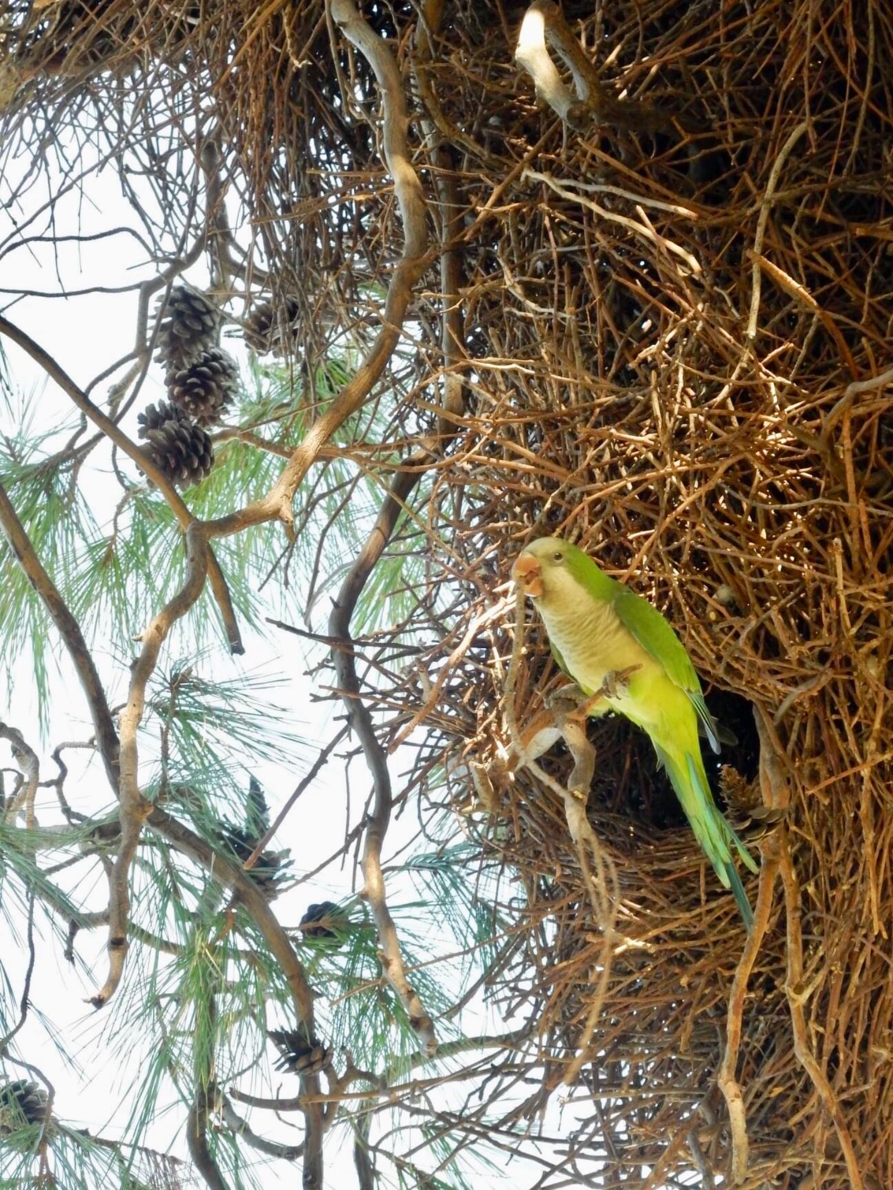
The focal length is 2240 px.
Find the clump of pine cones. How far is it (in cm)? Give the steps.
Pixel: (189, 387)
Edge pixels: (180, 487), (196, 289)
Size in the image = √((196 - 180)² + (487 - 289)²) = 199 px
True size ≈ 14.9 cm
Distance from the camera = focal length · true size / size in the image = 2240 · 14.9 / 199 = 167.7 cm
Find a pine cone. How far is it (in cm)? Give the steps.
Pixel: (177, 444)
Edge pixels: (147, 406), (203, 479)
Size in the image = √((203 - 147)² + (479 - 406)²) = 92 px
True size ≈ 6.6 cm
Distance from the camera = focal length · true size / size in the image = 2240 · 6.6 / 92 = 160.7 cm
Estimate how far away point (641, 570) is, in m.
1.443
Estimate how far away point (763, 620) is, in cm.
137.8
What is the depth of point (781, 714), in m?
1.384
